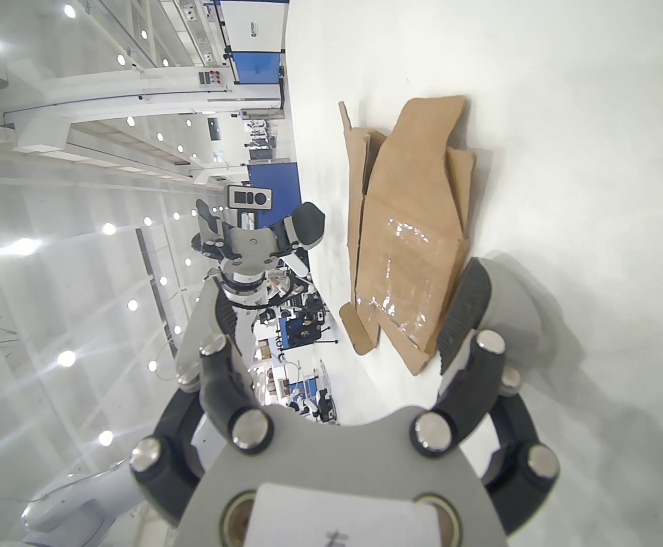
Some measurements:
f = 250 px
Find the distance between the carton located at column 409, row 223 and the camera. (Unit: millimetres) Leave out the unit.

149

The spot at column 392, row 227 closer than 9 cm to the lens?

No.

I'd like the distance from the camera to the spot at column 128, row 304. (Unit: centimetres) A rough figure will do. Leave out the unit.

436

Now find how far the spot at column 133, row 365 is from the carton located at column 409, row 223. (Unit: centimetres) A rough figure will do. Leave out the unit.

576

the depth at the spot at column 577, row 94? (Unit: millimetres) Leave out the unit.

69

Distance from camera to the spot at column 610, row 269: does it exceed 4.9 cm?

Yes.

